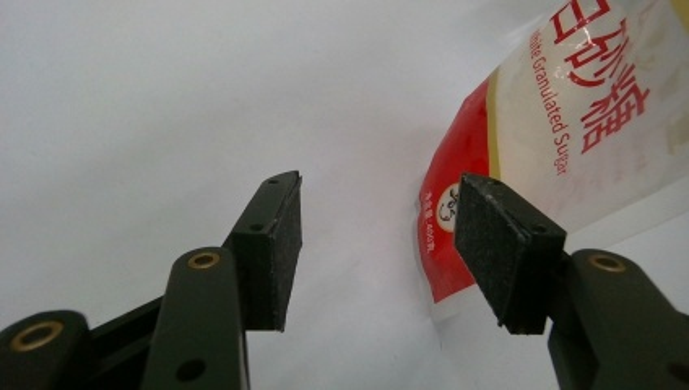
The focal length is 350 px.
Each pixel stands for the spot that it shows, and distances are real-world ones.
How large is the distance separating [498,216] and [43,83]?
22.8cm

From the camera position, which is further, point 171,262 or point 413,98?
point 413,98

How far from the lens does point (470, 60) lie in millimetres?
277

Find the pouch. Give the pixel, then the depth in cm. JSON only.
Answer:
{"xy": [567, 122], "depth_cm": 12.1}

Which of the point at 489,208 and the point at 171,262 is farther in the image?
the point at 171,262

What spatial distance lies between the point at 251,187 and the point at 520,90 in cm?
13.2

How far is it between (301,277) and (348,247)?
0.028 metres

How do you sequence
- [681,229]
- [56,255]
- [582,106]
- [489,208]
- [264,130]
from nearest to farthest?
[489,208] → [582,106] → [56,255] → [264,130] → [681,229]

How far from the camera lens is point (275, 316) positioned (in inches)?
3.22

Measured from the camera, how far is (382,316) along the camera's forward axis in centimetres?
16.5

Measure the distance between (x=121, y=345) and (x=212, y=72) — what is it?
0.182 metres

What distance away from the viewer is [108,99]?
0.187m

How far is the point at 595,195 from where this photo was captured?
10.2 centimetres

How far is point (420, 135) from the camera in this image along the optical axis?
227 mm

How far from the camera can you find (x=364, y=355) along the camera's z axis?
155 mm

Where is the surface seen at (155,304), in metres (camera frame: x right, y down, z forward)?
(-0.038, 0.022, 0.071)

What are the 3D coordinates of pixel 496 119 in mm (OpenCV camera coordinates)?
(65, -33, 151)

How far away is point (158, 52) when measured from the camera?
21.0 cm
